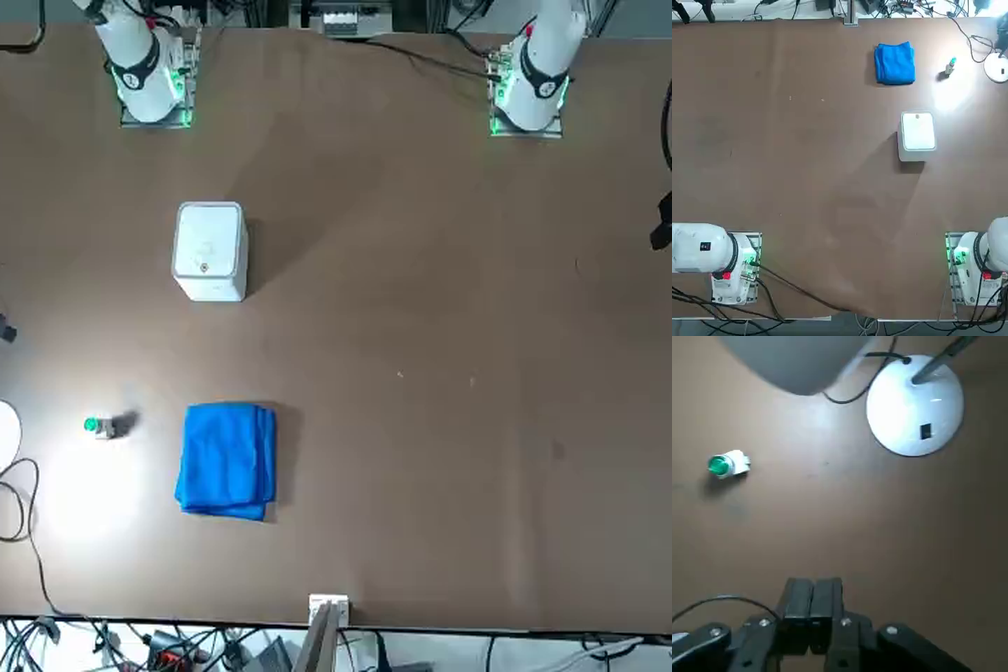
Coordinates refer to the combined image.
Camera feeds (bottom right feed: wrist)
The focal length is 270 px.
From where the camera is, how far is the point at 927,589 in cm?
45.3

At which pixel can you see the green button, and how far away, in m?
(721, 465), 0.324 m

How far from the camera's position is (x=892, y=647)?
0.092 meters

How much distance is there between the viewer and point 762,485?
0.409 m

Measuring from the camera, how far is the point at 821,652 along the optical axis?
115 mm

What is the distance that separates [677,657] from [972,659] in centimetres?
54.4

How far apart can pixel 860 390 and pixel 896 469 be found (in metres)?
0.127

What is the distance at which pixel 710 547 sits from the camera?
0.422 meters

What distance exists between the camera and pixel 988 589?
45.8 centimetres

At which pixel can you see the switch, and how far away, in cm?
[927, 431], 38.7 cm

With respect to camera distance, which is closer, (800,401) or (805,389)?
(805,389)

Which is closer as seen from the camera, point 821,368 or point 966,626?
point 821,368

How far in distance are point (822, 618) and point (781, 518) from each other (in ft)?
1.061

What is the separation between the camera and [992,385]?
0.399 metres

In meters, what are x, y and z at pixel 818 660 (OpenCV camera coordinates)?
(-0.038, 0.276, 0.469)

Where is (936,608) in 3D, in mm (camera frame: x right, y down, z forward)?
(164, 178, 460)

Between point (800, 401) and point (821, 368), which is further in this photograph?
point (800, 401)

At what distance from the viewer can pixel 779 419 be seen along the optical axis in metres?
0.393

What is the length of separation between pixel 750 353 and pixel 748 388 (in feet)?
1.057
